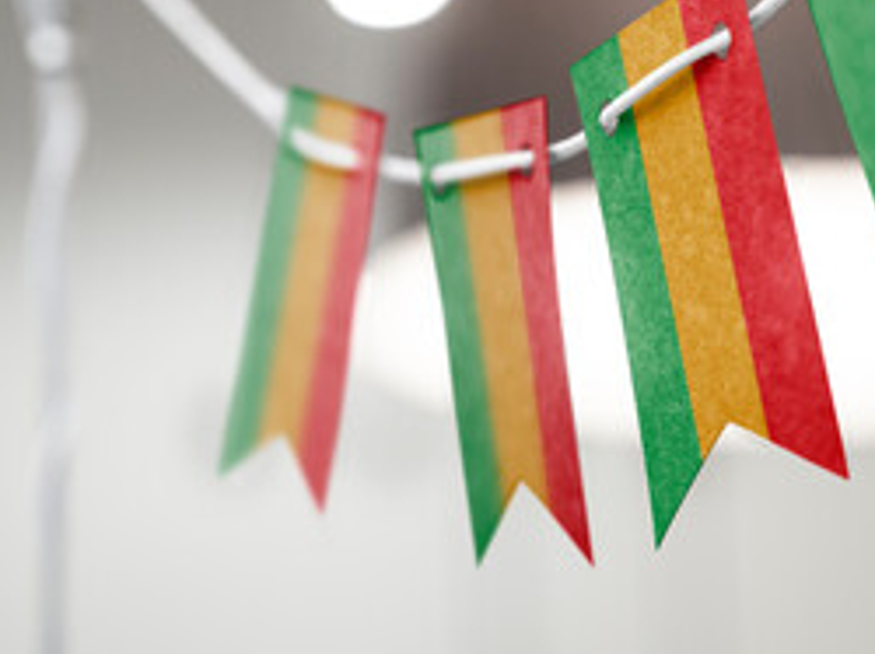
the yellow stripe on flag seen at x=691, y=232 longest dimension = 6.7 cm
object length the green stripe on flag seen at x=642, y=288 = 7.8 cm
